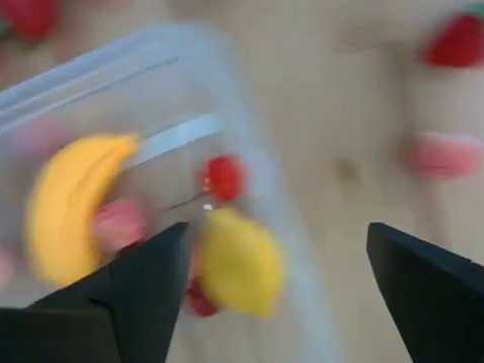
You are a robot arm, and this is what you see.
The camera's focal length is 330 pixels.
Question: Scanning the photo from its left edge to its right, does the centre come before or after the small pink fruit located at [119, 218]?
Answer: after

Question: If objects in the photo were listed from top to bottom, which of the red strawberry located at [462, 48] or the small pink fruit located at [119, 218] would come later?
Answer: the small pink fruit

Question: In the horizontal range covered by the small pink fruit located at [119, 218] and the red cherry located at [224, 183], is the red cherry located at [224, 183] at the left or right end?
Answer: right

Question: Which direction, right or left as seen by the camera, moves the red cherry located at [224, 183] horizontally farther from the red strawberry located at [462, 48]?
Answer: left

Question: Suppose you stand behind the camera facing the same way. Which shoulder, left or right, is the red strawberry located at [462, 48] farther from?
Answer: left

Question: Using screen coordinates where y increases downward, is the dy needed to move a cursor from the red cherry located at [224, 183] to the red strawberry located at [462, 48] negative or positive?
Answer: negative

